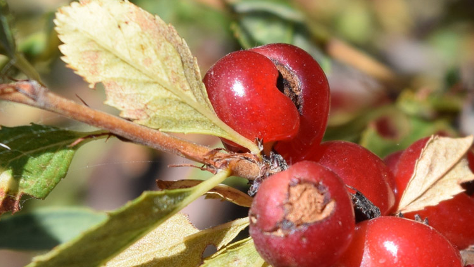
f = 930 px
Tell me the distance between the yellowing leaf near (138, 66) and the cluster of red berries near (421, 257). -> Approximately 2.5 cm.
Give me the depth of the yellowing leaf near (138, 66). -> Approximately 6.8 cm.
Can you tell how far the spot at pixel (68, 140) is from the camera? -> Approximately 7.1 cm.
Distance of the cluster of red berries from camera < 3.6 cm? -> Nope.
